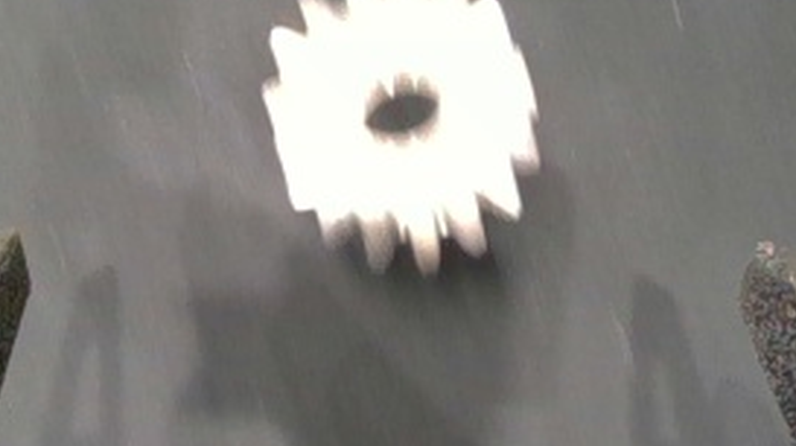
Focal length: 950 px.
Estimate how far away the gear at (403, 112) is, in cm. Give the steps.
Physical size ≈ 4.1 cm
Edge pixels: (279, 144), (528, 82)
Size in the image = √((528 - 279)² + (144 - 82)²) = 257 px
Distance = focal length × physical size / size in the image = 950 × 4.1 / 257 = 15.2 cm
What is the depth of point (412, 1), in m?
0.150
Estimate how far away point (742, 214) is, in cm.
17.7
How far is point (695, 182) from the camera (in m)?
0.176
